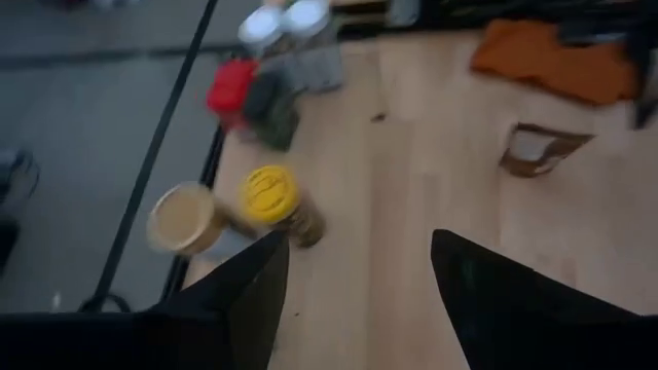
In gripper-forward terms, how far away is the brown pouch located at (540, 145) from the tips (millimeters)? ~299 millimeters
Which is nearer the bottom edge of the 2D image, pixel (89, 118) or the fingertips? The fingertips
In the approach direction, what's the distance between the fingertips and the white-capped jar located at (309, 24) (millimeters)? ~278 millimeters
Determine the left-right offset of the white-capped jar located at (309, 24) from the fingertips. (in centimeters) 3.3 centimeters to the left
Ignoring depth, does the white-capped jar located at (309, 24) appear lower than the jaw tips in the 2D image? No
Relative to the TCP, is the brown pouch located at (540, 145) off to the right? Yes
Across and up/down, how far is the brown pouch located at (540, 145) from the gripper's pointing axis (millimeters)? 243 millimeters to the right / 33 millimeters down
